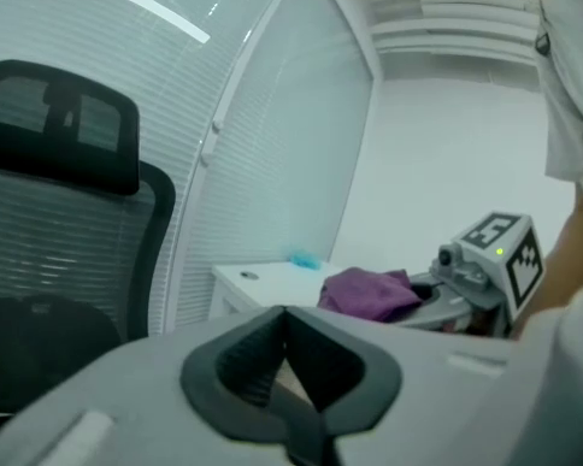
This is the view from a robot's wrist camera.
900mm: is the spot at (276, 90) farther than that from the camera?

No

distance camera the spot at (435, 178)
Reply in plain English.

The spot at (435, 178) sits about 1151mm away.

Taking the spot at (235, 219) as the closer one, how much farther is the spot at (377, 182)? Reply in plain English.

The gap is 681mm.

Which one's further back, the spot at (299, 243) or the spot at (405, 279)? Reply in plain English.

The spot at (299, 243) sits farther back.

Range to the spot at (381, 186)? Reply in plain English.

About 1318mm from the camera.

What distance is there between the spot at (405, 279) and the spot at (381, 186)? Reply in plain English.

About 1338mm, straight-line.

